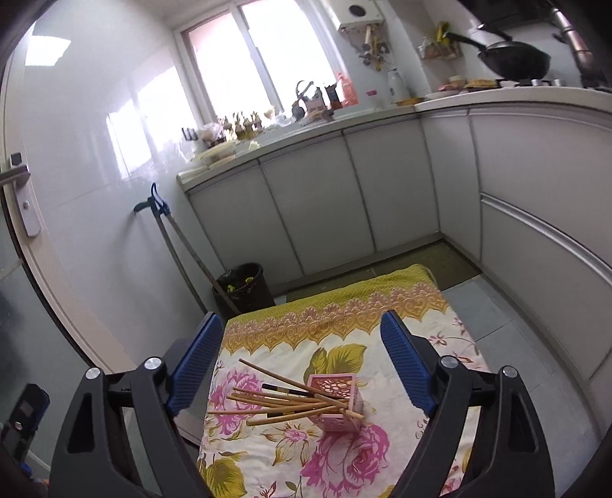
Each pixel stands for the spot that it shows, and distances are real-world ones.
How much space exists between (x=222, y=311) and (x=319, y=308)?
616mm

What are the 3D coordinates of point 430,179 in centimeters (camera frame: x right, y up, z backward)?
(65.9, 37.7, -104.4)

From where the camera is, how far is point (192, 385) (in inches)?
2.89

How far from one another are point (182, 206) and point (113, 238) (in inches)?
19.38

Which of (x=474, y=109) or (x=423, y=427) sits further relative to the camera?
(x=474, y=109)

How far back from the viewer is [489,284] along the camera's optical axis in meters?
0.803

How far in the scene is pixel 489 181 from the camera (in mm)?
610

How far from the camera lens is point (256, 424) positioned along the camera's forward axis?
218 millimetres

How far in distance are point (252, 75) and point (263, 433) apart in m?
1.980

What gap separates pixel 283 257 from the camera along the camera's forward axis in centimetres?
122.4

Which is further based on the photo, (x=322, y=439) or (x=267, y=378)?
(x=267, y=378)

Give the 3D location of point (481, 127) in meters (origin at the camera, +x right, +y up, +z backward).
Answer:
(0.599, 0.418, -0.530)

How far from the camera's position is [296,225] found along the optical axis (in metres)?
1.147

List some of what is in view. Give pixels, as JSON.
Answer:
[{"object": "white wall", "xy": [96, 153]}]

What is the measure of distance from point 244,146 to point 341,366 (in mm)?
1347

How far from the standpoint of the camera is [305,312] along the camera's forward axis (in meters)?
0.629

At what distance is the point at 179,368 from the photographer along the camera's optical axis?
69 millimetres

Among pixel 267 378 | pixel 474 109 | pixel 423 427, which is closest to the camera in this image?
pixel 423 427
